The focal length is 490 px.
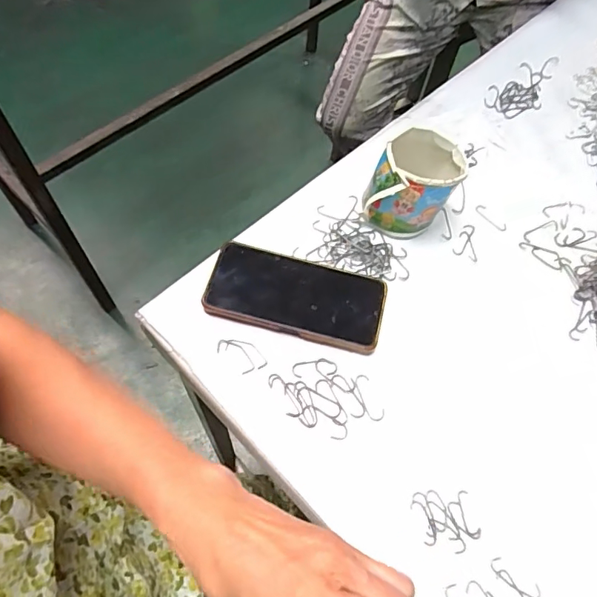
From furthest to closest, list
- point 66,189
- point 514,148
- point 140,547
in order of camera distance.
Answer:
point 66,189 → point 514,148 → point 140,547

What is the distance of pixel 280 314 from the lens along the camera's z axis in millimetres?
469

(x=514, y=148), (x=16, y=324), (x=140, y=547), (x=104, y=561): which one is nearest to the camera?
(x=16, y=324)

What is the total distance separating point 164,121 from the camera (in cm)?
166.0

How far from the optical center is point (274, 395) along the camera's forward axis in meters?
0.441

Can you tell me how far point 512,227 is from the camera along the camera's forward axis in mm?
550

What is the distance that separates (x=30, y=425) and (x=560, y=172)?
0.606 meters

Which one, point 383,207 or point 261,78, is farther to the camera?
point 261,78

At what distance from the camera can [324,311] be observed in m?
0.472

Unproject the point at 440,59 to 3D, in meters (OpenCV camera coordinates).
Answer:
(0.293, -0.493, 1.017)

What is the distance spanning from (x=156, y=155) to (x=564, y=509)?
156.8 cm

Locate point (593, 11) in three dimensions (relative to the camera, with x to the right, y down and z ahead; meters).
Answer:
(0.451, -0.438, 0.753)

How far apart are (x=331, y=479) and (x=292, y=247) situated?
0.747 feet

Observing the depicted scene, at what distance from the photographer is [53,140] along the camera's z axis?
172.4cm

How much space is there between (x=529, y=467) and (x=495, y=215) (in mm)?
272

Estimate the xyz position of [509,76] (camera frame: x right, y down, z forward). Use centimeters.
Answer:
(28.4, -29.8, 66.2)

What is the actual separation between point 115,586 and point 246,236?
1.071 feet

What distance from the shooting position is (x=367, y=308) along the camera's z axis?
47.7cm

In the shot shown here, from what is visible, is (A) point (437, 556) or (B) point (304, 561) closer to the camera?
(B) point (304, 561)

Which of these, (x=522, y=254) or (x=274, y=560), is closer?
(x=274, y=560)

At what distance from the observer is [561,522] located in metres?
0.407

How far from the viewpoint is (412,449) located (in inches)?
16.80

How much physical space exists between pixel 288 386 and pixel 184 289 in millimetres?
141
